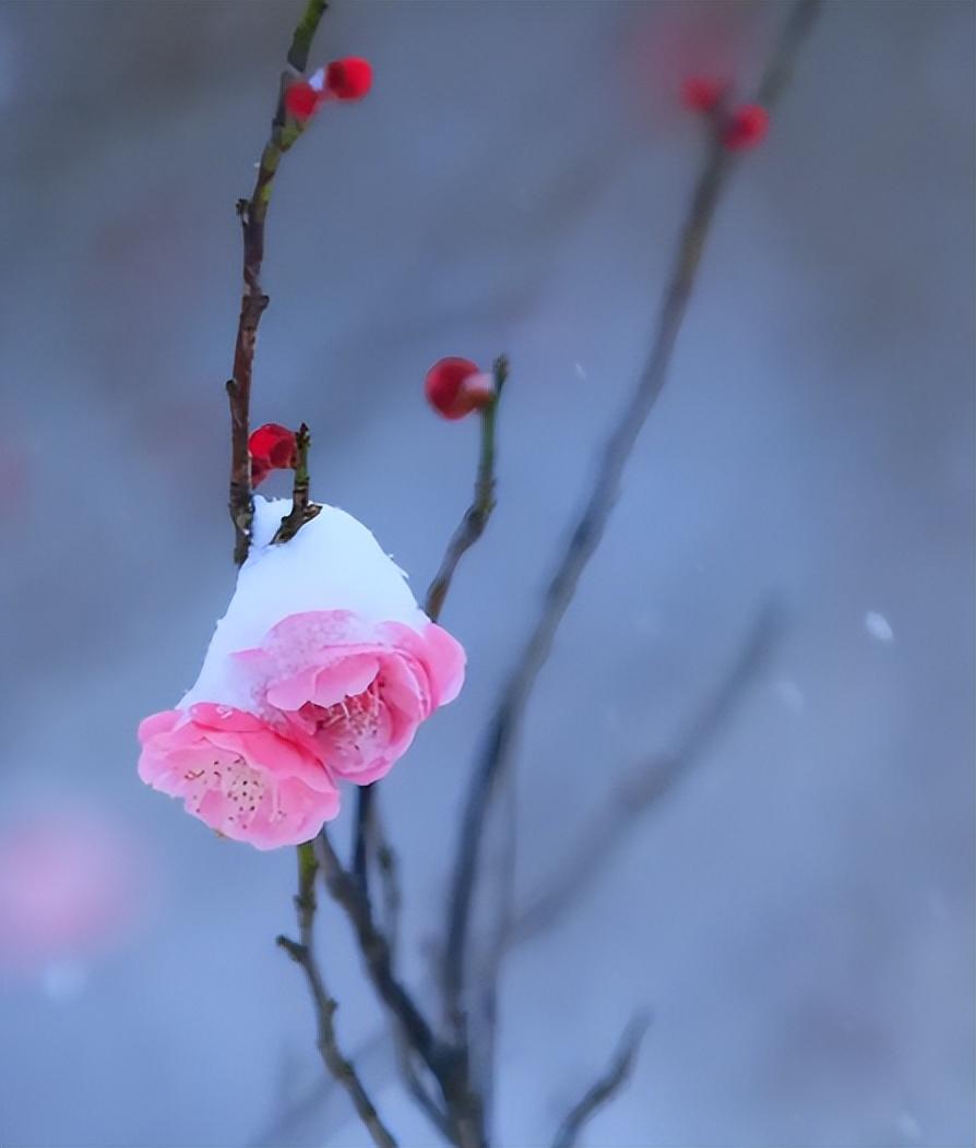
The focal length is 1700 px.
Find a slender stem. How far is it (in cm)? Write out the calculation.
Location: (477, 504)
Opposite edges: (433, 621), (507, 359)
Size in pixels = √((507 - 433)² + (621 - 359)²) = 272 px
Actual size ≈ 3.4 cm
Distance from the camera = focal length × actual size / size in pixels = 1700 × 3.4 / 272 = 21.2 cm
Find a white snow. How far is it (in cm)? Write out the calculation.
Location: (301, 588)
Opposite edges: (179, 703), (377, 542)
Size in pixels = √((377 - 179)² + (703 - 542)²) = 255 px
Actual size ≈ 3.0 cm
Distance from the camera = focal length × actual size / size in pixels = 1700 × 3.0 / 255 = 20.0 cm
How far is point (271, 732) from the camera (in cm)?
19.5
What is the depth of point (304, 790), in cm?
19.7
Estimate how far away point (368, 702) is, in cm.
19.8
